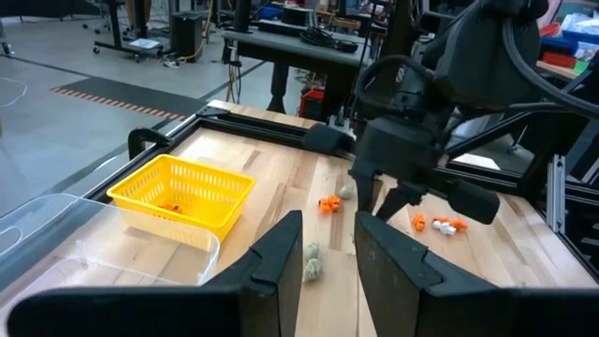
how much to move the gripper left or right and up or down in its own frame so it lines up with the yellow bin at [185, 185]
Move 188 millimetres to the left and 122 millimetres down.

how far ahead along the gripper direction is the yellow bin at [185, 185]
Around 327 millimetres to go.

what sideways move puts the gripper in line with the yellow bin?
It's 188 millimetres to the left.

